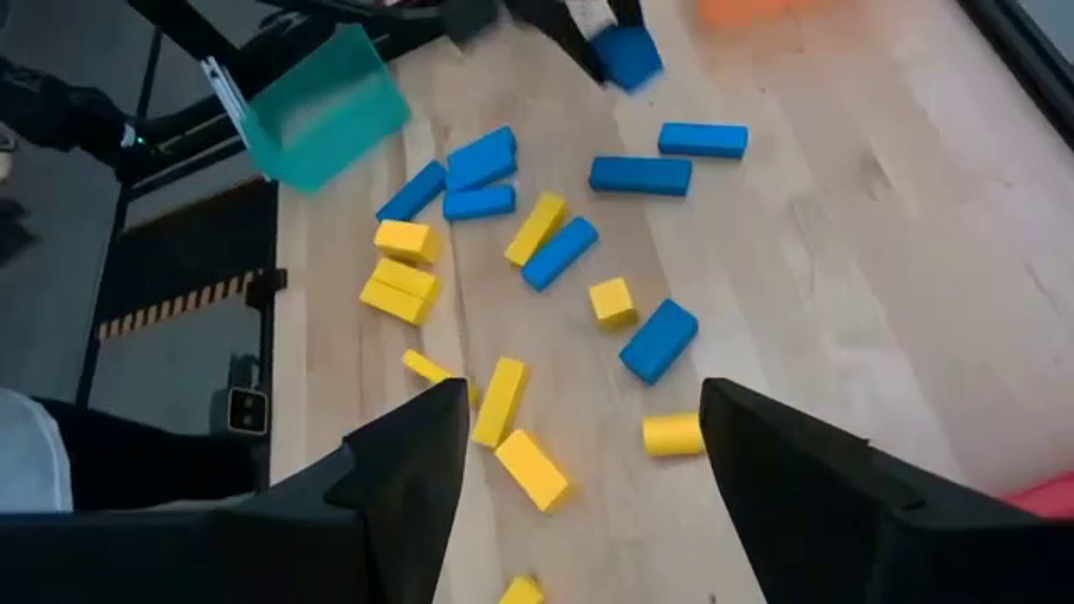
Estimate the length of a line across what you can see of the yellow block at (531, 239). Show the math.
Real size ≈ 7.6 cm
Edge pixels: (515, 265), (558, 197)
Size in pixels = √((558 - 515)² + (265 - 197)²) = 80 px
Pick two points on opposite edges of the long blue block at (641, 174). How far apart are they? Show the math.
Real size ≈ 8.9 cm
Edge pixels: (591, 171), (689, 178)
Size in pixels = √((689 - 591)² + (178 - 171)²) = 98 px
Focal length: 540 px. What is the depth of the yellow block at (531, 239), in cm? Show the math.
Depth = focal length · real size / size in pixels = 540 · 7.6 / 80 = 51.3 cm
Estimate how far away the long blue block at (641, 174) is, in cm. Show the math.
Depth = focal length · real size / size in pixels = 540 · 8.9 / 98 = 49.0 cm
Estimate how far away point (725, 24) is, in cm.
53.6
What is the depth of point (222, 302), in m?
1.917
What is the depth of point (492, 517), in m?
0.442
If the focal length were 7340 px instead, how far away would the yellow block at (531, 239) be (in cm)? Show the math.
Depth = focal length · real size / size in pixels = 7340 · 7.6 / 80 = 697.3 cm
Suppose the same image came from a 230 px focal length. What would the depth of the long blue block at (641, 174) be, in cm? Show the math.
Depth = focal length · real size / size in pixels = 230 · 8.9 / 98 = 20.9 cm
